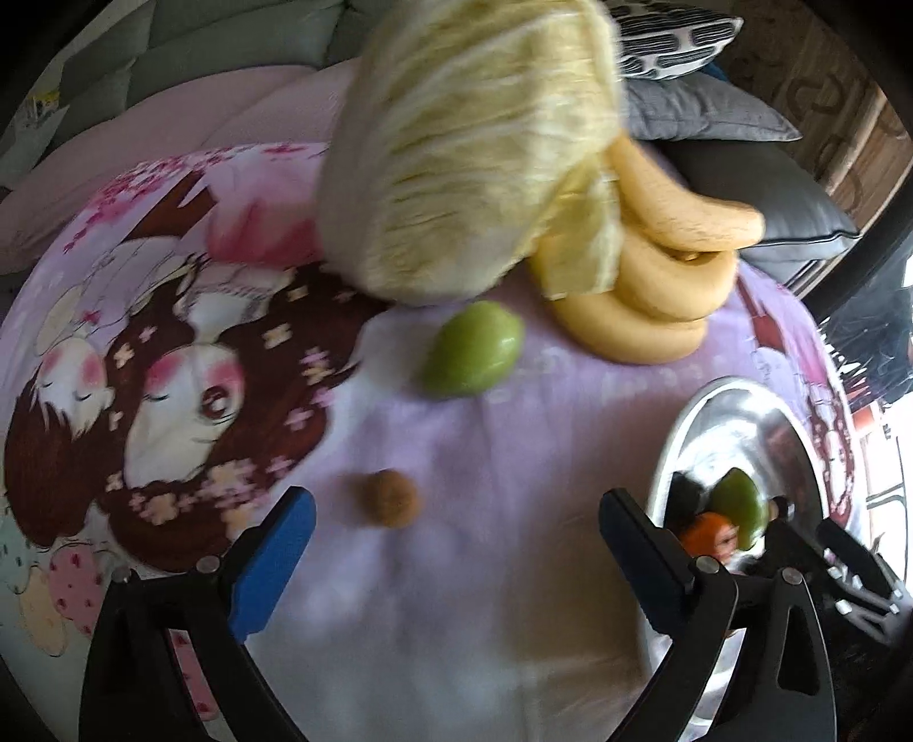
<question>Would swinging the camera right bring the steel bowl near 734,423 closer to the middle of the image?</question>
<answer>Yes.</answer>
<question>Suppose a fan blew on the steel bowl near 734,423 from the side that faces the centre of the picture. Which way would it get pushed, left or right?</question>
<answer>Right.</answer>
